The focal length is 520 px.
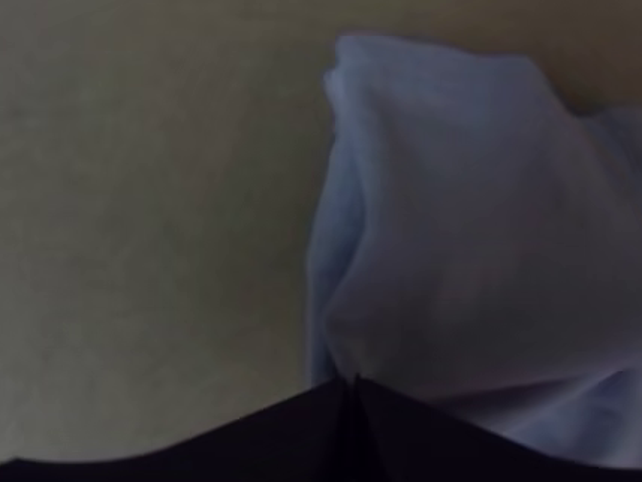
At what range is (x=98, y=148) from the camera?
0.601ft

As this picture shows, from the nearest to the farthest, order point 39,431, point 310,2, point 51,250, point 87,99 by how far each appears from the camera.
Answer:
1. point 39,431
2. point 51,250
3. point 87,99
4. point 310,2

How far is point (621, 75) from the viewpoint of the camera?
0.233 m

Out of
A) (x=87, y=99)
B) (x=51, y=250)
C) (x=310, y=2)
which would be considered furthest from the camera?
(x=310, y=2)

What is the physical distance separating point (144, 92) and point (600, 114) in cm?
19.9

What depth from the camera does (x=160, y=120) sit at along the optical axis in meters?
0.190

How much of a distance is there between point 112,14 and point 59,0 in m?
0.035

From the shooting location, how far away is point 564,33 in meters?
0.238

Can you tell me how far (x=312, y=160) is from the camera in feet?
0.622

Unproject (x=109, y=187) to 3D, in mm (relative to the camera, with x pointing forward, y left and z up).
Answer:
(178, 77, 20)

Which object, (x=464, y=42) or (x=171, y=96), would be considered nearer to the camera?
(x=171, y=96)

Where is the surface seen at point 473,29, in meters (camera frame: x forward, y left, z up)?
(0.228, -0.073, 0.103)

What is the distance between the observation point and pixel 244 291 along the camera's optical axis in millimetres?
170

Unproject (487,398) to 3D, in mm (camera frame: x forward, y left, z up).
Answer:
(157, -54, -51)

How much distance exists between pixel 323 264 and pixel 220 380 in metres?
0.052

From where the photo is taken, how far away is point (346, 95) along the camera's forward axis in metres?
0.188

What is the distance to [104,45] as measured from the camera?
0.662 ft

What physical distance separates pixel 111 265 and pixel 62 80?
0.294 feet

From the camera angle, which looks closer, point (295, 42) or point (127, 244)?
point (127, 244)

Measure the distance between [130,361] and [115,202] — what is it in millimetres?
57

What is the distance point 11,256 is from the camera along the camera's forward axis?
16.4 cm

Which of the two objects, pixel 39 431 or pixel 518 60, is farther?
pixel 518 60

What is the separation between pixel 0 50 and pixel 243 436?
0.735 ft
